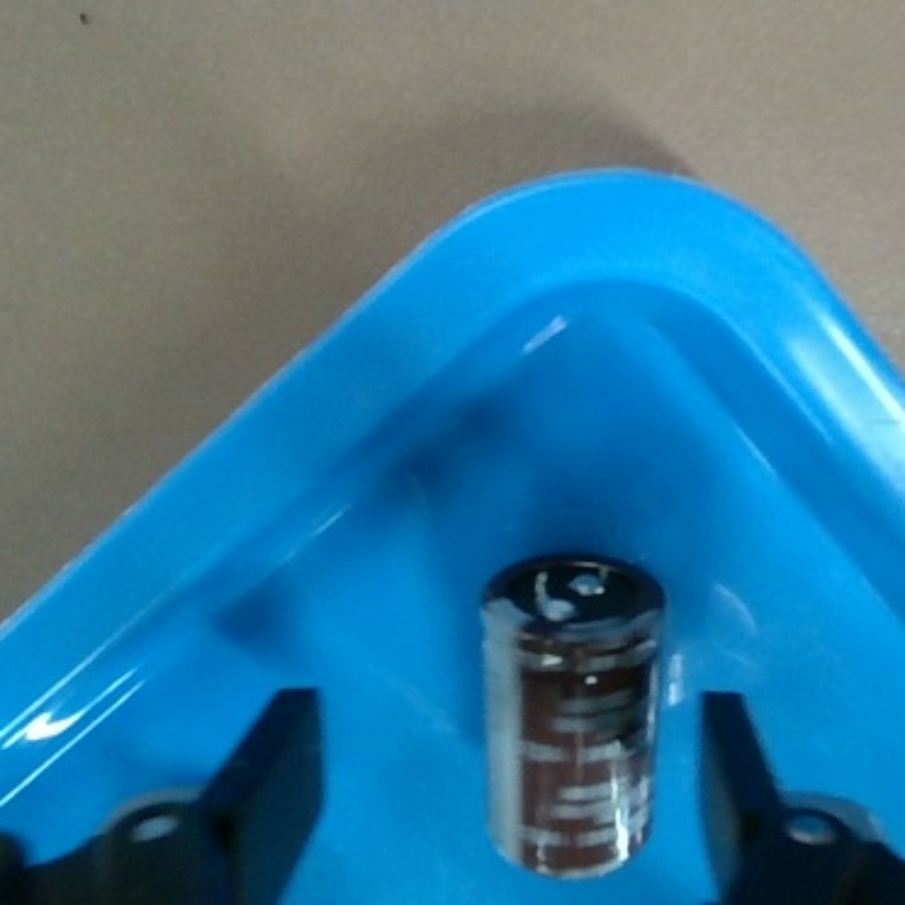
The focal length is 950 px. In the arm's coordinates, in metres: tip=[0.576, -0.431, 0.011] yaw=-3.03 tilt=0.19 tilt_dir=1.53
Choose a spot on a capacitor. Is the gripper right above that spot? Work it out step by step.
Capacitor: at (572, 624)
Going straight down, the gripper lands at: (508, 765)
Error right in the picture ≈ 0.013 m
Error up in the picture ≈ 0.033 m
Picture right, in the arm's axes = (cos(yaw), sin(yaw)) = (cos(-3.03), sin(-3.03)) = (-0.994, -0.111)
Picture up, in the arm's axes = (-sin(yaw), cos(yaw)) = (0.111, -0.994)
Move = error right × picture right + error up × picture up = 0.013 × (-0.994, -0.111) + 0.033 × (0.111, -0.994) = (-0.009, -0.034) m
New position = tip + move = (0.576, -0.431) + (-0.009, -0.034) = (0.567, -0.465) m
Length of the move = √((-0.009)² + (-0.034)²) = 0.035 m
Lined up (within 0.02 m)? 0.035 ≥ 0.02, so no
